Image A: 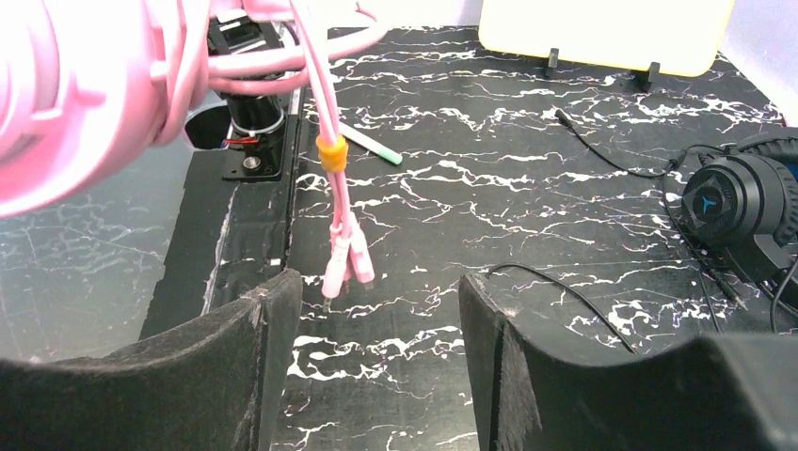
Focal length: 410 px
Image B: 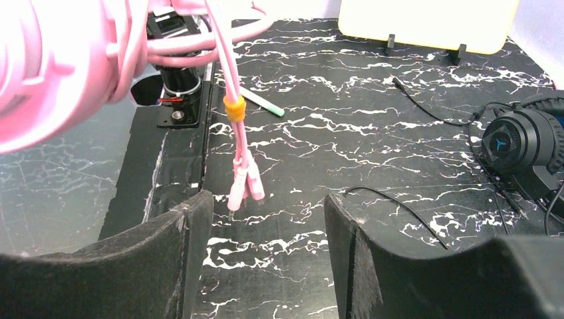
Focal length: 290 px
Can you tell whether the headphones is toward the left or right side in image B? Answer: right
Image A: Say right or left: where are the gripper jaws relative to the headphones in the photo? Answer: left
